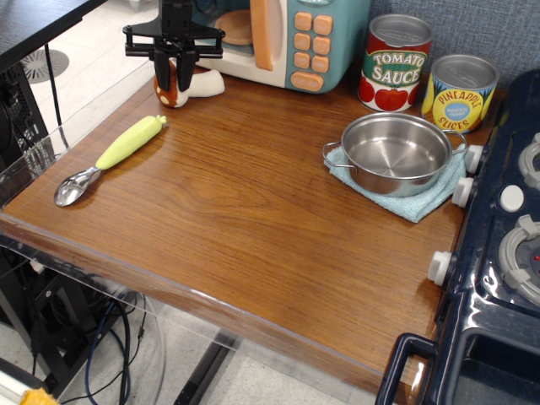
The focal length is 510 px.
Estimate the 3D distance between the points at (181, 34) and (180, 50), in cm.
2.4
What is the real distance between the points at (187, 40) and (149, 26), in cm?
4.1
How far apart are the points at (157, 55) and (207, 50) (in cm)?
5.5
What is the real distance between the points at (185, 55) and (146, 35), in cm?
4.3
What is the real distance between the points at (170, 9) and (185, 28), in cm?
2.5
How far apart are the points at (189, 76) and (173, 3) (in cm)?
8.8
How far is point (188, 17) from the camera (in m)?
0.504
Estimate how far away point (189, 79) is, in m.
0.558
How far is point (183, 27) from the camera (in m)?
0.512
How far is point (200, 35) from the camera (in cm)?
52.9
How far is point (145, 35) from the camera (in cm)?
51.2
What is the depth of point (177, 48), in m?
0.538
